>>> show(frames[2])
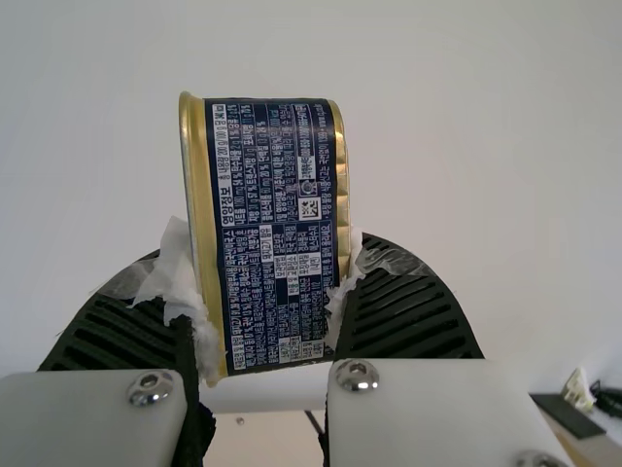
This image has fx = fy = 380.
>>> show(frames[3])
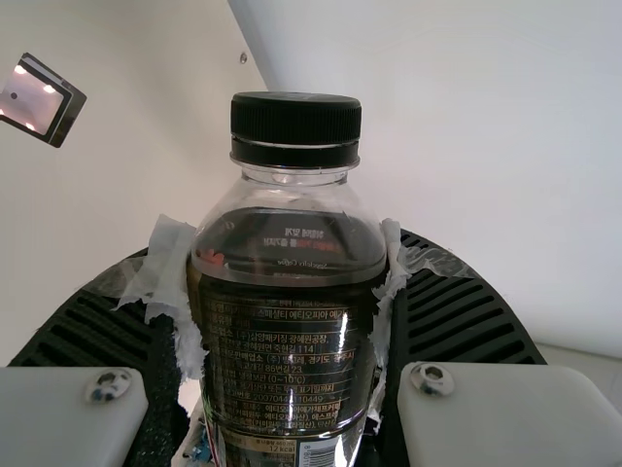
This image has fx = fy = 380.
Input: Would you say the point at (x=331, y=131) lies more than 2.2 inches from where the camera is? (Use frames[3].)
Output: Yes
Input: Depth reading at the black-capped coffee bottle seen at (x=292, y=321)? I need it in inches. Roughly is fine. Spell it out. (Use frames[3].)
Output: Four inches
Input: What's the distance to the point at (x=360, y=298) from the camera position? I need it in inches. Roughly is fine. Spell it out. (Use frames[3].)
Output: Four inches
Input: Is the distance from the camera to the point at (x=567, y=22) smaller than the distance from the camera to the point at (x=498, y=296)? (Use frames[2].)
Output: Yes
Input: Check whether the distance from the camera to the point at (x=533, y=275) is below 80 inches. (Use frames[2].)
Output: Yes
